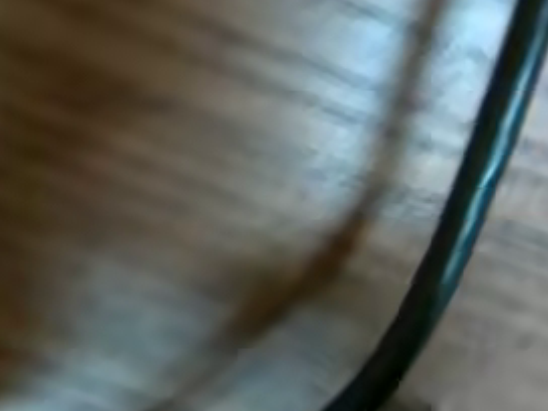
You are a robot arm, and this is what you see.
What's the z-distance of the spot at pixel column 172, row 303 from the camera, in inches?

3.9in

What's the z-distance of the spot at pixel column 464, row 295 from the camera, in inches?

4.1in

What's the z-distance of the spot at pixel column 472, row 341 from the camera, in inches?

4.2in

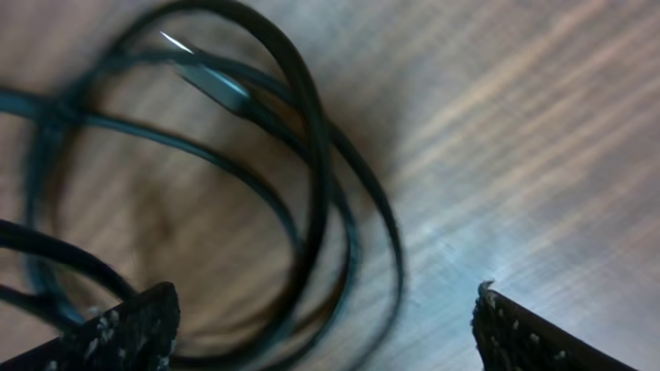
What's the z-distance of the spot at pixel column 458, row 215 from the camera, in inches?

5.2in

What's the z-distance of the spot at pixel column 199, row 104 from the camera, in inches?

4.6in

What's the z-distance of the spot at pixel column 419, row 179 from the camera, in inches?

5.0in

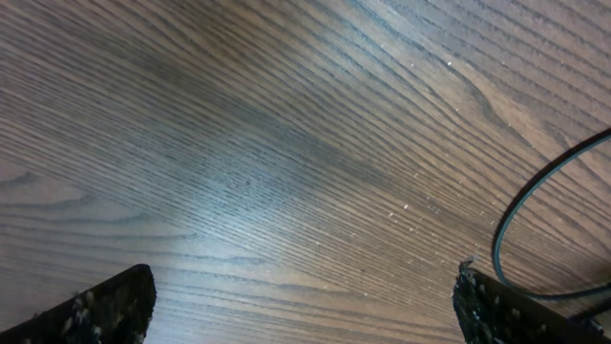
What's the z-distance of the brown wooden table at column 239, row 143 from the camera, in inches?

6.7in

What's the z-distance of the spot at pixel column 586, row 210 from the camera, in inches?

8.3in

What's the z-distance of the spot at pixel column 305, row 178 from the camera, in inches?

7.2in

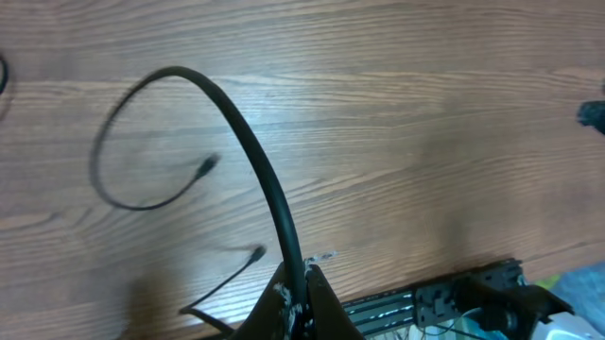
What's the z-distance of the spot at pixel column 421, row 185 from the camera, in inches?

21.2in

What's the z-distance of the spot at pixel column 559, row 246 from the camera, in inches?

25.4in

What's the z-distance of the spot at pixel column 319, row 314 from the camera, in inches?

2.5in

